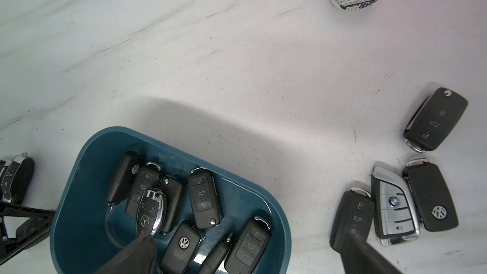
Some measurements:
The axial distance from the jaws to the black flip-style car key at column 204, row 198 is 0.116 meters.
Compared with the fingertips, the black flip-style car key at column 204, row 198 sits off to the side by 0.054 meters to the left.
